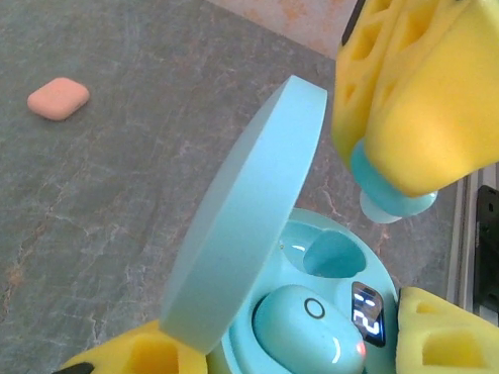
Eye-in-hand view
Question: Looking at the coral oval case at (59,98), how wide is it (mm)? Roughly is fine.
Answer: 59

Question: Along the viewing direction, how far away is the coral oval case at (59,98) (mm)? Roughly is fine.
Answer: 439

